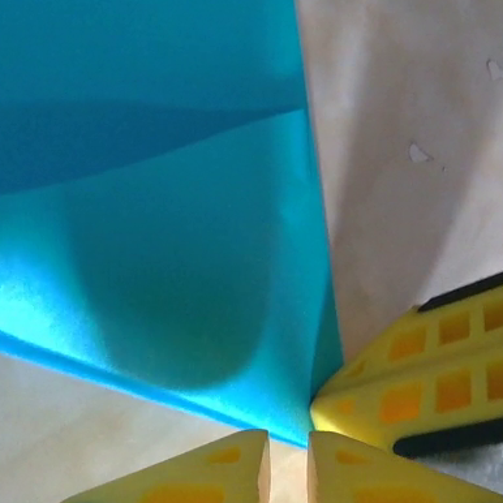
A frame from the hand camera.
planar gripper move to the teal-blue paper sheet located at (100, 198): Left 3 cm, then up 4 cm.
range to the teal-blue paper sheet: 9 cm.
